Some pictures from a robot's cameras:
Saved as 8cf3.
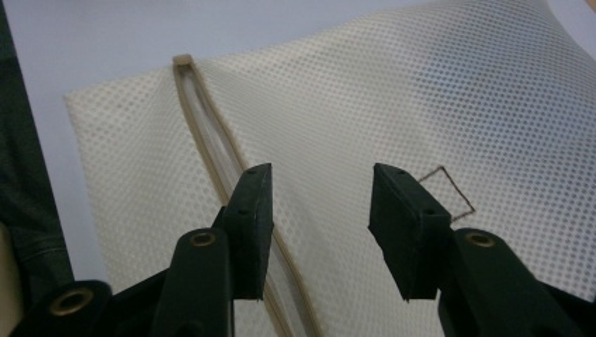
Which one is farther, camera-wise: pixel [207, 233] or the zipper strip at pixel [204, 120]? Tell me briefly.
My answer is the zipper strip at pixel [204, 120].

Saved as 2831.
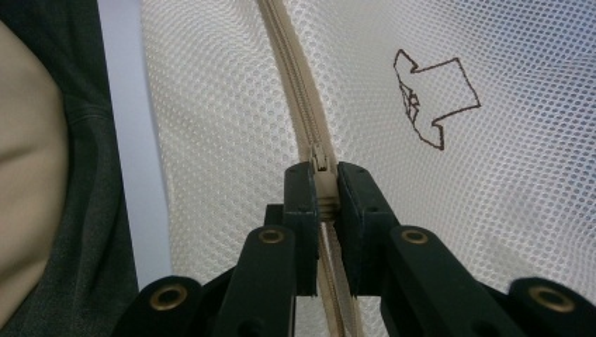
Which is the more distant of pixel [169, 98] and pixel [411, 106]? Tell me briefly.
Pixel [411, 106] is more distant.

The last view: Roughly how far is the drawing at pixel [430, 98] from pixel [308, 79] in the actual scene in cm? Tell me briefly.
Best guess: 11.7 centimeters.

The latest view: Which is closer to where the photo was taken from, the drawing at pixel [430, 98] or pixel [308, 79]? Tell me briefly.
Pixel [308, 79], by the look of it.

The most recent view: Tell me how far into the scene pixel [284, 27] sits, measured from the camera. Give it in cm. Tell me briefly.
It's 11.7 centimeters away.

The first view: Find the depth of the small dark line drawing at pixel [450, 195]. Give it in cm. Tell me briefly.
18.6 centimeters from the camera.

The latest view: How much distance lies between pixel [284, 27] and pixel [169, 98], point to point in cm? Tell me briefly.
About 6.5 centimeters apart.

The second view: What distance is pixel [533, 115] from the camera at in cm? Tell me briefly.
Looks like 18.4 centimeters.

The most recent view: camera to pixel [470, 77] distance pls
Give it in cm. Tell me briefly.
Maybe 19.4 centimeters.

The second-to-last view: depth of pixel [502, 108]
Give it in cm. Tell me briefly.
19.5 centimeters.

